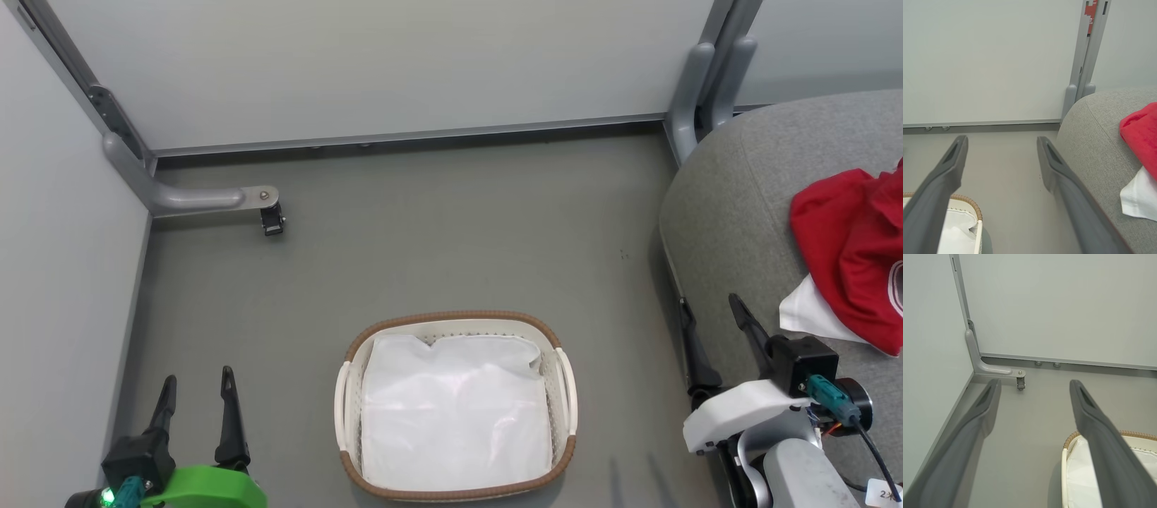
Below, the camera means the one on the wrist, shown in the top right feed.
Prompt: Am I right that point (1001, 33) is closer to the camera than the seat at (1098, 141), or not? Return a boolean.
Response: false

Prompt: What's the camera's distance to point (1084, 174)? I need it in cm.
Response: 33.6 centimeters

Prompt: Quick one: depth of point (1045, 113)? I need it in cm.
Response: 76.9 centimeters

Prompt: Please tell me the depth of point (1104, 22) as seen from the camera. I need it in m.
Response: 0.592 meters

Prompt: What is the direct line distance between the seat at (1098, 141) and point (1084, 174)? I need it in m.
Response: 0.065 meters

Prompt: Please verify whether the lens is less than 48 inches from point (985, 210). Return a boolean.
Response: true

